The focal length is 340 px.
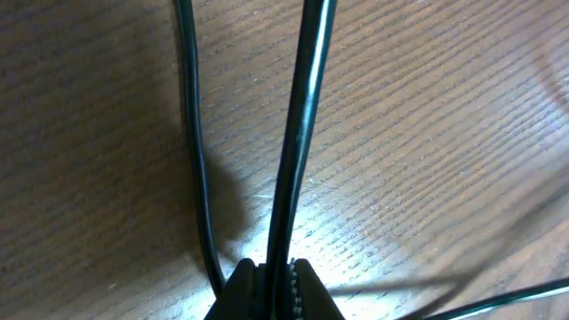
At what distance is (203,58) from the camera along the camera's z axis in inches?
4.15

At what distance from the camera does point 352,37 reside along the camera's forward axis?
0.121 m

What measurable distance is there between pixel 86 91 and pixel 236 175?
5.1 cm

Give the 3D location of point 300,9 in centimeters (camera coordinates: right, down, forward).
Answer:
(0.5, -5.0, 11.4)

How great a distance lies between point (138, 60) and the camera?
0.100 metres

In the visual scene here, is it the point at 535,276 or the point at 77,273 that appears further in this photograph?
the point at 535,276

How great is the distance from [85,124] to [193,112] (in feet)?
0.101

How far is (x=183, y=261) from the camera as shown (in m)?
0.110

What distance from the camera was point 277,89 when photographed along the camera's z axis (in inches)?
4.50

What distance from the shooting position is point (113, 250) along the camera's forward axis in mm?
103

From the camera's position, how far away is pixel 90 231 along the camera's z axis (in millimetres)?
100

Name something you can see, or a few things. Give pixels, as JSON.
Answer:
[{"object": "black cable", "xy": [299, 126]}]

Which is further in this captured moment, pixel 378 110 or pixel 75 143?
pixel 378 110

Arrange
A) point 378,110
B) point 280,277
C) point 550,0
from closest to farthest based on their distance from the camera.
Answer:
point 280,277
point 378,110
point 550,0

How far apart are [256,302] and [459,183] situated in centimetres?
10.4

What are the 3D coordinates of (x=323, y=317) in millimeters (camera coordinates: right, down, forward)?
(7, 30, 64)

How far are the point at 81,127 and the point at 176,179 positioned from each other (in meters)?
0.031

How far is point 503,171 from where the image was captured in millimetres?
151
